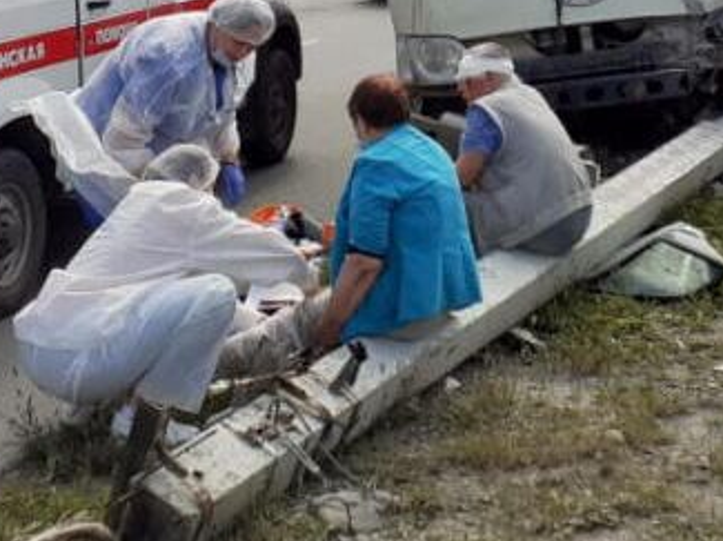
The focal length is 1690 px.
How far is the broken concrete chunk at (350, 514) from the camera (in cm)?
486.1
